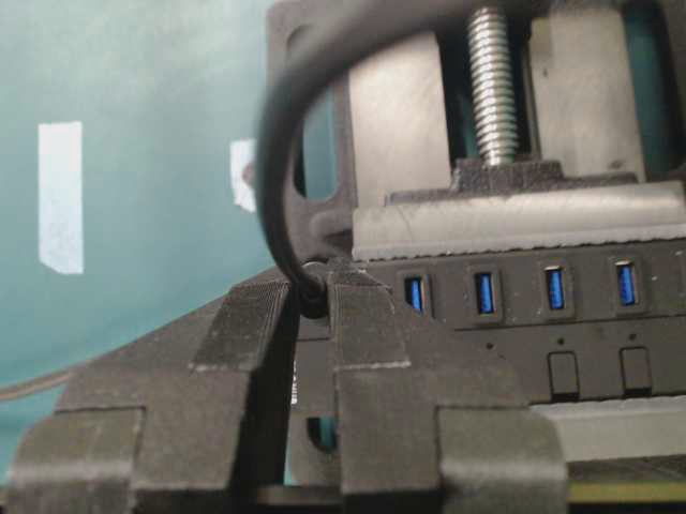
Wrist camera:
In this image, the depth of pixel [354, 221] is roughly 21 cm.
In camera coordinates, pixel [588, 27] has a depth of 24 cm.
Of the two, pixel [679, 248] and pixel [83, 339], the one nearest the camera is pixel [679, 248].
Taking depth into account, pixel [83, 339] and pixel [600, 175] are 20 cm apart.
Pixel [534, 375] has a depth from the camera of 20 cm.
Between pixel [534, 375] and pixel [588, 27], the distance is 13 cm.
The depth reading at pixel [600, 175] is 21 cm.
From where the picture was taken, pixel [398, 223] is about 21 cm away.
